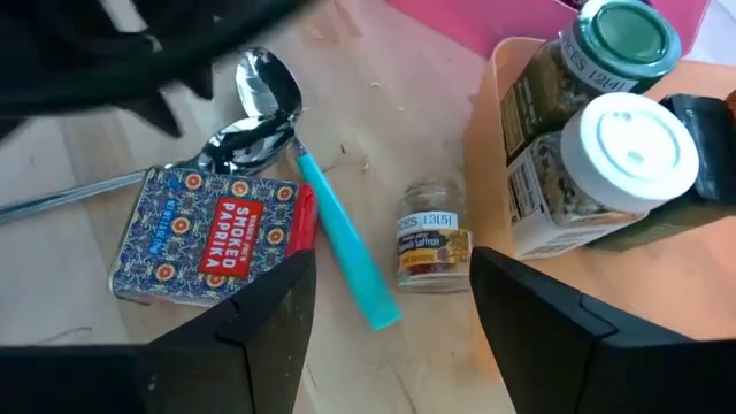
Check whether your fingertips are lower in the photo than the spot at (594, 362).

Nope

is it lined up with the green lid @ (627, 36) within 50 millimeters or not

Nope

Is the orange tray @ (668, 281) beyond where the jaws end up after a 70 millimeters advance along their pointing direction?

Yep

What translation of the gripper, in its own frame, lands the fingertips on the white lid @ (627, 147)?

82 millimeters to the right; 29 millimeters up; 38 millimeters forward

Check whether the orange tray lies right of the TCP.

Yep

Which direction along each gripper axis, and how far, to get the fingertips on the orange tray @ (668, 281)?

178 millimeters to the right; 70 millimeters down; 108 millimeters forward

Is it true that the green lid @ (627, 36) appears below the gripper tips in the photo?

Nope

